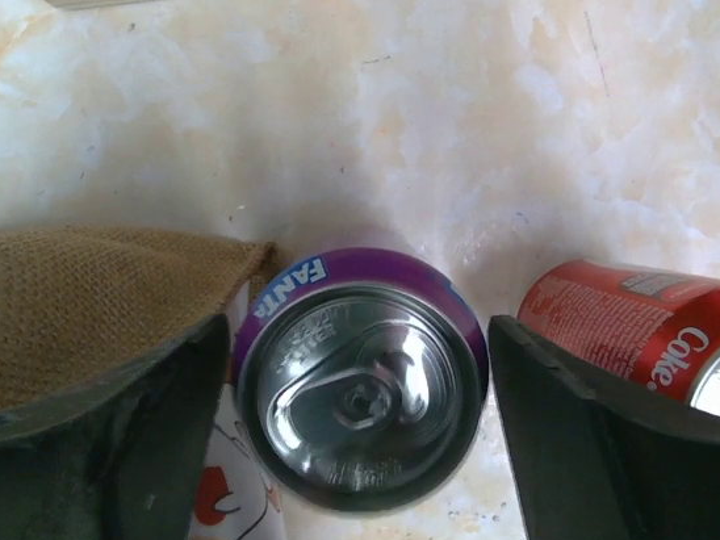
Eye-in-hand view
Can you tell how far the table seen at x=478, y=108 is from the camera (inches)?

8.8 inches

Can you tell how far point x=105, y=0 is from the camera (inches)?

8.2 inches

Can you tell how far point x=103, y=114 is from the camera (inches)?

8.6 inches

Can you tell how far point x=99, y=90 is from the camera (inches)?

8.6 inches

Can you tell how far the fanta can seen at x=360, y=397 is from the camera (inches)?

4.6 inches

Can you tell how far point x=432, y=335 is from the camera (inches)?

4.6 inches

